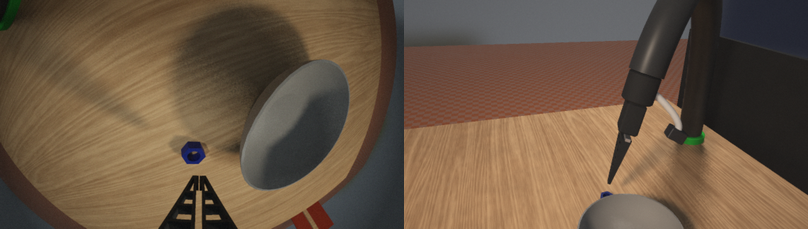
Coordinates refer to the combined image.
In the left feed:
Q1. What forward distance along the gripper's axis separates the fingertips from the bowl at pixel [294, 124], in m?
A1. Around 0.06 m to go.

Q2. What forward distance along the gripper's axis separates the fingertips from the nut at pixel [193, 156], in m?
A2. Around 0.04 m to go.

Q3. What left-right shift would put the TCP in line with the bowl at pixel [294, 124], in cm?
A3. Looks like 14 cm to the right.

